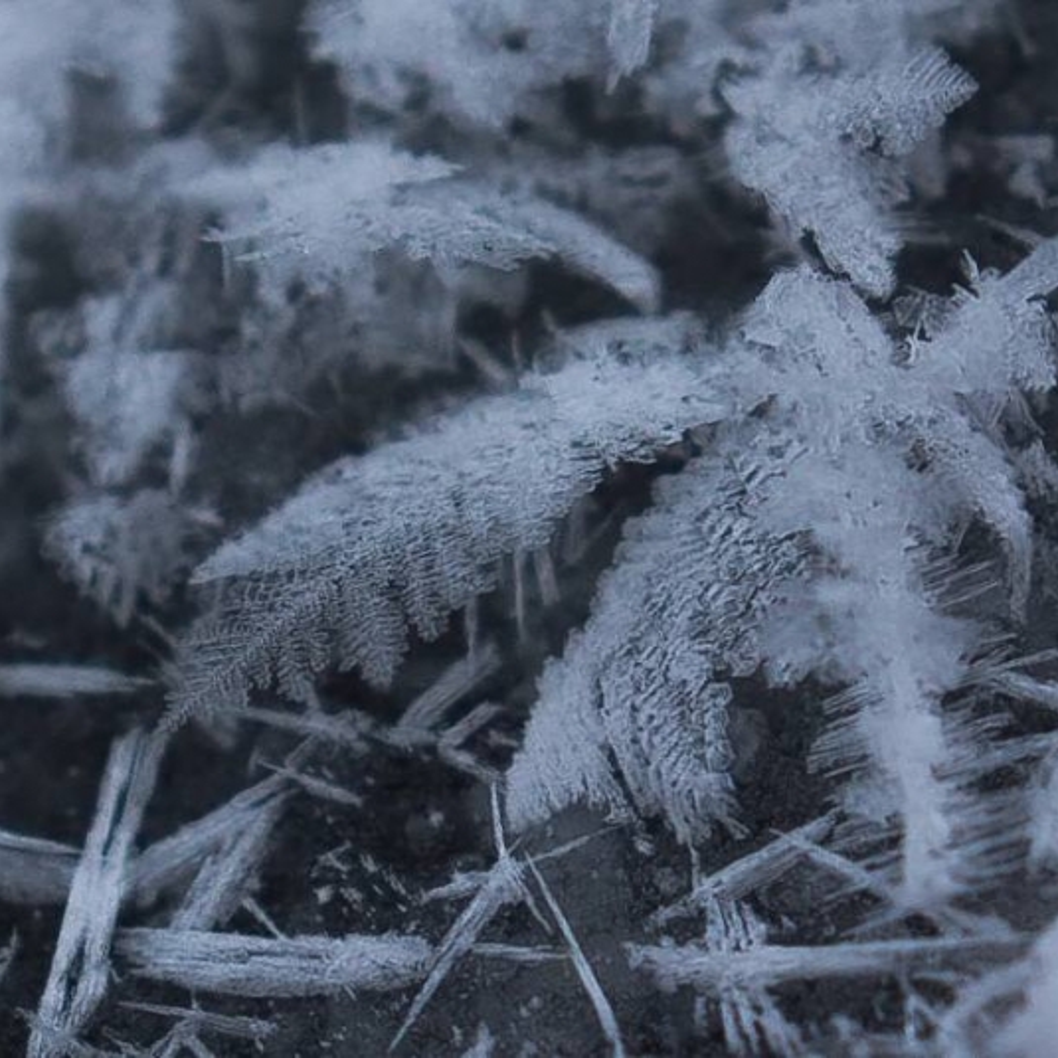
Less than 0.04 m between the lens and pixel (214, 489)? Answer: no
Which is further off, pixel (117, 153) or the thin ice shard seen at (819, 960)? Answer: pixel (117, 153)
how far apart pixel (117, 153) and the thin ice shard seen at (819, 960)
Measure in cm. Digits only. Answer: 5.5
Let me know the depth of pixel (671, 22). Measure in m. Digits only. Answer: 0.106
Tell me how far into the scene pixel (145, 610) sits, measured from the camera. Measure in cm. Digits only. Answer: 10.3
